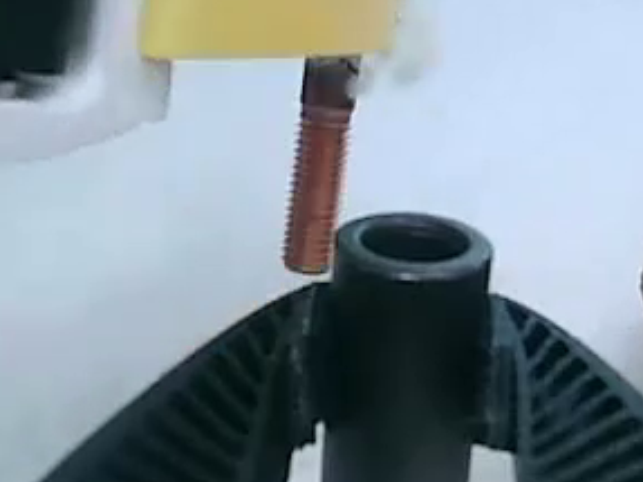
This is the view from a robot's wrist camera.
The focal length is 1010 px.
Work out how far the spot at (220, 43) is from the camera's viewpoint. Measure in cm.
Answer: 11.1 cm
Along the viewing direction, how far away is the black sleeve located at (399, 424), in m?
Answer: 0.118 m
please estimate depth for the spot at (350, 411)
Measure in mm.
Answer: 121 mm
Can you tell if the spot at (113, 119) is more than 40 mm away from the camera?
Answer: yes
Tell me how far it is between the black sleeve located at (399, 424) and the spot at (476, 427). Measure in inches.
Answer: 0.4 in
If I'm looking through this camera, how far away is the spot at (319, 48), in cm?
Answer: 13.1 cm
